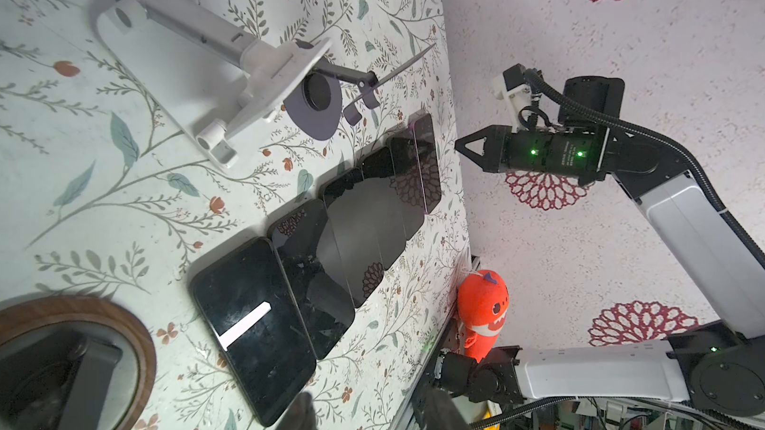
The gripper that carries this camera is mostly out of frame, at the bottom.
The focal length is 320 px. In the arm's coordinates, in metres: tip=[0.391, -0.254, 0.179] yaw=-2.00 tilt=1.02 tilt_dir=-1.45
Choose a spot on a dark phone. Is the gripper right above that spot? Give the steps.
Dark phone: pixel (239, 292)
Going straight down, the gripper lands at: (136, 313)
Error right in the image ≈ 0.065 m
Error up in the image ≈ 0.003 m
Image right, in the arm's axes = (cos(yaw), sin(yaw)) = (cos(-2.00), sin(-2.00)) = (-0.416, -0.909)
Image up, in the arm's axes = (-sin(yaw), cos(yaw)) = (0.909, -0.416)
Move = error right * image right + error up * image up = 0.065 * (-0.416, -0.909) + 0.003 * (0.909, -0.416) = (-0.024, -0.060) m
Goal = tip + move = (0.391, -0.254) + (-0.024, -0.060) = (0.367, -0.314) m
Distance to move = sqrt((-0.024)^2 + (-0.060)^2) = 0.065 m
Lined up (within 0.02 m)? 0.065 >= 0.02, so no
